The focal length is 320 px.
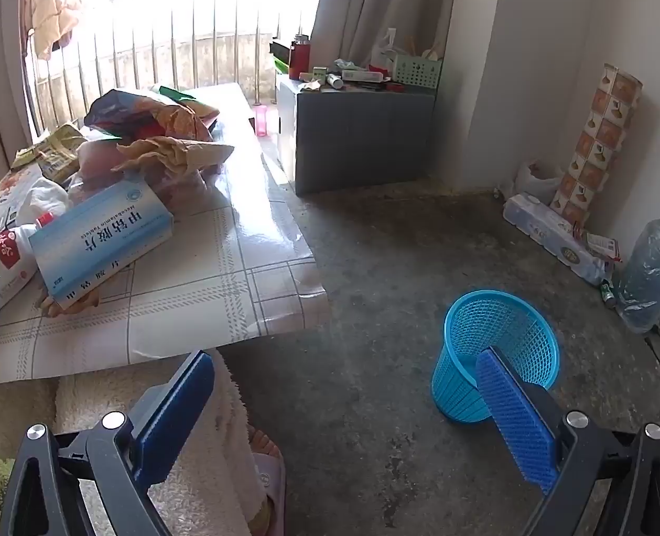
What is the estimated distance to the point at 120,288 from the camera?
222mm

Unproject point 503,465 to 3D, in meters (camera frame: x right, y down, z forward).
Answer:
(0.361, 0.422, 0.518)

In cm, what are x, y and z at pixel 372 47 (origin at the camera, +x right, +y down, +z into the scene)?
(17.0, -92.2, 111.7)

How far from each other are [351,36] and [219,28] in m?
1.21

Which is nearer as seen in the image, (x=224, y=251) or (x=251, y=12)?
(x=224, y=251)

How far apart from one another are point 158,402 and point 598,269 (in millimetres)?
1338

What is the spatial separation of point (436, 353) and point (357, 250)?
410 mm

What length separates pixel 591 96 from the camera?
96.3cm

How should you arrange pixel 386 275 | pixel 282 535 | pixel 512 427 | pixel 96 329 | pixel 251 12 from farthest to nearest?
pixel 251 12, pixel 386 275, pixel 282 535, pixel 96 329, pixel 512 427

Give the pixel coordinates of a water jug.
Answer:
[655,269]

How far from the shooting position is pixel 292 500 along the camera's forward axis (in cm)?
48.7

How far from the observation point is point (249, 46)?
184.0 centimetres

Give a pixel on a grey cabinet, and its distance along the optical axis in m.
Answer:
(356, 138), 1.126 m

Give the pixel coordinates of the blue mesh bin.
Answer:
[498, 337]

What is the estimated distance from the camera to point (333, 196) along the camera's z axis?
1.22m

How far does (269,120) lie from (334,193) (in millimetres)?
930

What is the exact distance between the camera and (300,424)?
60.6 cm

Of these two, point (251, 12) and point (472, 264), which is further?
point (251, 12)

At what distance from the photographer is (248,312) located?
216 mm

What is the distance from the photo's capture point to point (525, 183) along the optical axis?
4.031 feet
